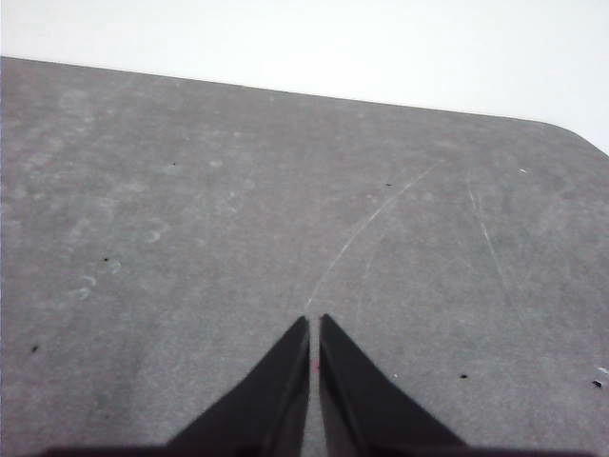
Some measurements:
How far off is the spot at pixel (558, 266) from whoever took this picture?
0.379 m
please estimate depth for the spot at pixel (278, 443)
0.076 m
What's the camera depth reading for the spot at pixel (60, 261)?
0.297 m
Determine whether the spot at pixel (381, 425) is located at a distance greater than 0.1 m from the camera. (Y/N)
N
